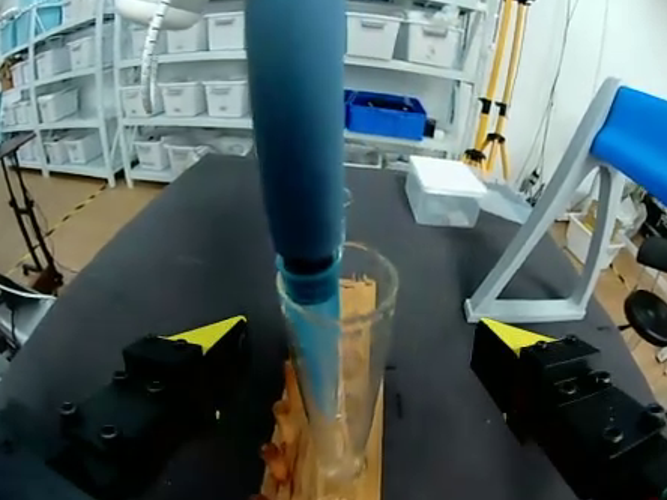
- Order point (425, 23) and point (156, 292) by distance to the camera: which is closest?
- point (156, 292)
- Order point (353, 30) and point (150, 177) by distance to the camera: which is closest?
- point (353, 30)
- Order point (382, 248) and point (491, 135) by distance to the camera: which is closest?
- point (382, 248)
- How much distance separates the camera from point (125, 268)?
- approx. 0.34 m
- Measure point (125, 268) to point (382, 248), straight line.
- approx. 0.34 m
